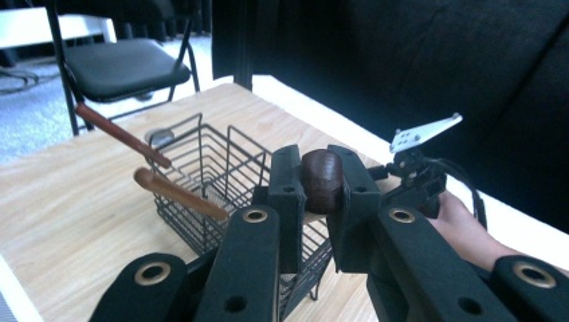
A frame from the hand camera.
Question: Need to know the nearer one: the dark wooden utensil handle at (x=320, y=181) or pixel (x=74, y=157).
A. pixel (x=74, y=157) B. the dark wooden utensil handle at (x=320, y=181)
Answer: B.

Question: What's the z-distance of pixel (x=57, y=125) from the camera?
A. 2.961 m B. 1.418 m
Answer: B.

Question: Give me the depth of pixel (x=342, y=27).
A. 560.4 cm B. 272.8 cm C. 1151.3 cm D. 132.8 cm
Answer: D.

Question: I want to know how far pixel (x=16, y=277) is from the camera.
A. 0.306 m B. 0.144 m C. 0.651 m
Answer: A.

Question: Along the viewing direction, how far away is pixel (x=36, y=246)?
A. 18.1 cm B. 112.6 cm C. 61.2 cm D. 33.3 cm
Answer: D.

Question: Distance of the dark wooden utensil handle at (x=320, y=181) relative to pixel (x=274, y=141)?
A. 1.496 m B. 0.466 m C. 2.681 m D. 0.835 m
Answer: B.

